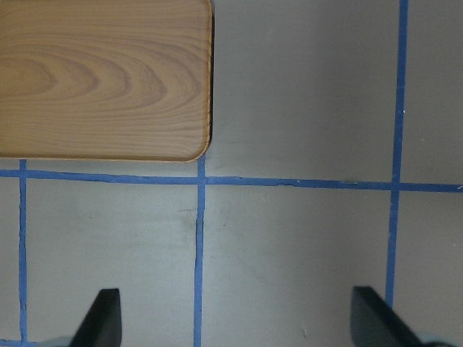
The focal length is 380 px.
### Needed: the hand-frame displacement taking the fingertips to the tray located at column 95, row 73. Use inches. Answer in JSON. Count left and down and forward as positive.
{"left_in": 6.1, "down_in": -5.3, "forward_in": 13.8}

